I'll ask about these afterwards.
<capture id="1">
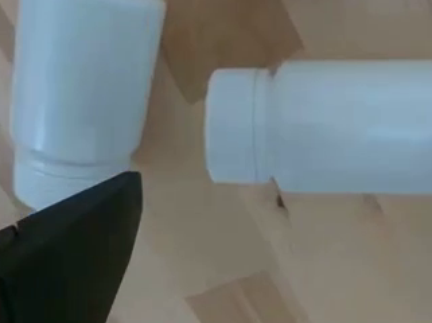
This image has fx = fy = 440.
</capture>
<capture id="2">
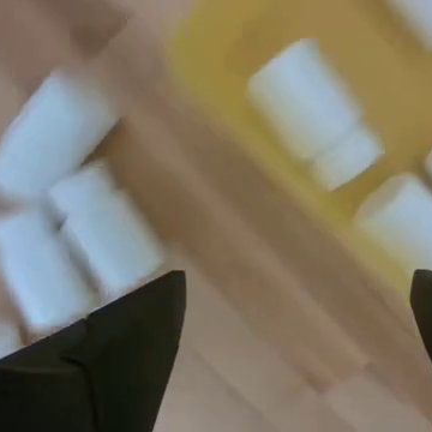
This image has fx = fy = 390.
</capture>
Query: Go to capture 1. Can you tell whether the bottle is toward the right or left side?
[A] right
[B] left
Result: [A] right
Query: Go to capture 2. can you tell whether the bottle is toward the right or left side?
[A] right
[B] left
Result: [A] right
